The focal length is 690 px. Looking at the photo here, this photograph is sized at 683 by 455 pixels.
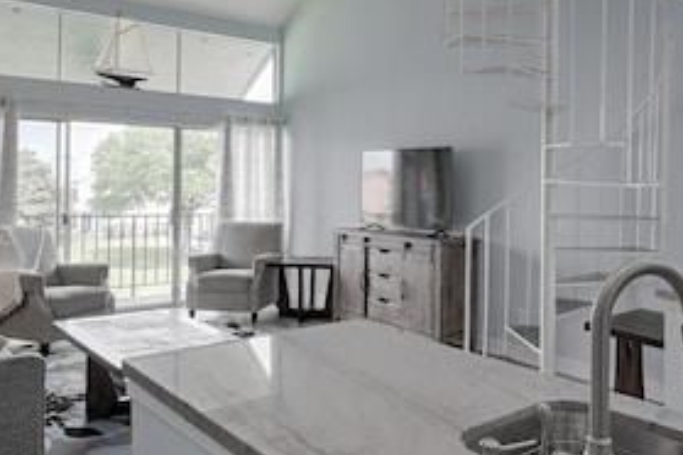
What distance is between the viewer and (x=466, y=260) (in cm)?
510

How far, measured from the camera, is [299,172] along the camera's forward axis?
295 inches

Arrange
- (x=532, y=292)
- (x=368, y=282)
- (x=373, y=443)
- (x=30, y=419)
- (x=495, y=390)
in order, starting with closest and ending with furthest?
(x=373, y=443) < (x=495, y=390) < (x=30, y=419) < (x=532, y=292) < (x=368, y=282)

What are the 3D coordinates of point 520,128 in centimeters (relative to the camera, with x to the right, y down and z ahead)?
(135, -75, 506)

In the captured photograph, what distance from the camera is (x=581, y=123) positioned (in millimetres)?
4681

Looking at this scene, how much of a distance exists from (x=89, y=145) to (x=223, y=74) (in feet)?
5.22

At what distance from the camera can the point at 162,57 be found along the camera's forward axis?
6894 millimetres

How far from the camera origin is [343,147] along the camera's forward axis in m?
6.80

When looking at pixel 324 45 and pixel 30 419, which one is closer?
pixel 30 419

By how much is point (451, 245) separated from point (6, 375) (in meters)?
3.30

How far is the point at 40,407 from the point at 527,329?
9.35 ft

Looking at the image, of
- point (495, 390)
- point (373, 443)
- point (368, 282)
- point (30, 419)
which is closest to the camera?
point (373, 443)

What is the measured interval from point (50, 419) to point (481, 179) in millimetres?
3349

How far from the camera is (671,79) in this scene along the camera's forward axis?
3.97 meters

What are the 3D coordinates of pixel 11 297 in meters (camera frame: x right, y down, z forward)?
(-2.25, 0.45, 4.97)

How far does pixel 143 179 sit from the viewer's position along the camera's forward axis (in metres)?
6.96

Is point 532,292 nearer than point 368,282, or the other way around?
point 532,292

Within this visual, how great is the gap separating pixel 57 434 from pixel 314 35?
4.69m

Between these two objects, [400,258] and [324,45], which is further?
[324,45]

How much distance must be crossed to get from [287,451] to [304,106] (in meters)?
6.31

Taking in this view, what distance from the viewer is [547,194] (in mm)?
3435

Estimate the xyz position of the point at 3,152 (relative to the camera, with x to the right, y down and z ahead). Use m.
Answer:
(-2.85, -0.66, 6.03)

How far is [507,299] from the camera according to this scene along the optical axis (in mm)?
5143
